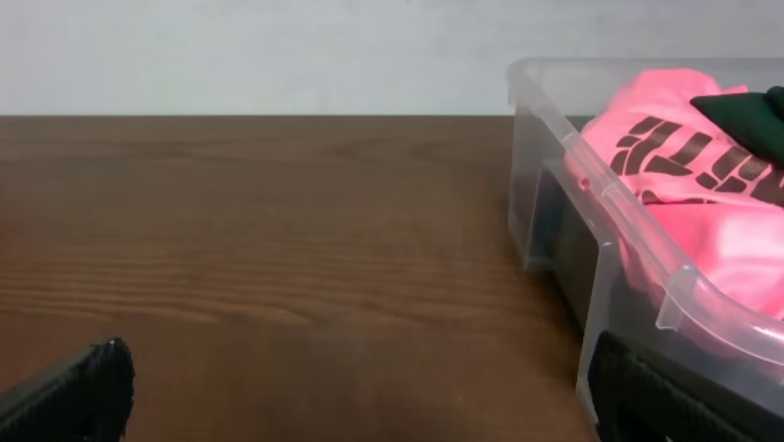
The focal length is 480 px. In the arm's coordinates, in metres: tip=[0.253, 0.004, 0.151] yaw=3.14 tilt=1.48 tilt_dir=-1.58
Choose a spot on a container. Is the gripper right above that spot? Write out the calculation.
Container: at (762, 342)
Spot straight below the gripper: below the picture
Error right in the picture ≈ 0.126 m
Error up in the picture ≈ 0.034 m
Picture right, in the arm's axes = (cos(yaw), sin(yaw)) = (cos(3.14), sin(3.14)) = (-1.000, 0.002)
Picture up, in the arm's axes = (-sin(yaw), cos(yaw)) = (-0.002, -1.000)
Move = error right × picture right + error up × picture up = 0.126 × (-1.000, 0.002) + 0.034 × (-0.002, -1.000) = (-0.126, -0.034) m
New position = tip + move = (0.253, 0.004) + (-0.126, -0.034) = (0.127, -0.030) m
Length of the move = √((-0.126)² + (-0.034)²) = 0.131 m
Lined up (within 0.02 m)? 0.131 ≥ 0.02, so no
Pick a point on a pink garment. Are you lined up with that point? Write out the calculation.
Pink garment: at (736, 207)
Spot straight below the gripper: below the picture
Error right in the picture ≈ 0.163 m
Error up in the picture ≈ 0.101 m
Picture right, in the arm's axes = (cos(yaw), sin(yaw)) = (cos(3.14), sin(3.14)) = (-1.000, 0.002)
Picture up, in the arm's axes = (-sin(yaw), cos(yaw)) = (-0.002, -1.000)
Move = error right × picture right + error up × picture up = 0.163 × (-1.000, 0.002) + 0.101 × (-0.002, -1.000) = (-0.163, -0.101) m
New position = tip + move = (0.253, 0.004) + (-0.163, -0.101) = (0.090, -0.097) m
Length of the move = √((-0.163)² + (-0.101)²) = 0.192 m
Lined up (within 0.02 m)? 0.192 ≥ 0.02, so no
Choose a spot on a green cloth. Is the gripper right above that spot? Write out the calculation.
Green cloth: at (768, 120)
Spot straight below the gripper: below the picture
Error right in the picture ≈ 0.220 m
Error up in the picture ≈ 0.166 m
Picture right, in the arm's axes = (cos(yaw), sin(yaw)) = (cos(3.14), sin(3.14)) = (-1.000, 0.002)
Picture up, in the arm's axes = (-sin(yaw), cos(yaw)) = (-0.002, -1.000)
Move = error right × picture right + error up × picture up = 0.220 × (-1.000, 0.002) + 0.166 × (-0.002, -1.000) = (-0.220, -0.166) m
New position = tip + move = (0.253, 0.004) + (-0.220, -0.166) = (0.033, -0.162) m
Length of the move = √((-0.220)² + (-0.166)²) = 0.276 m
Lined up (within 0.02 m)? 0.276 ≥ 0.02, so no
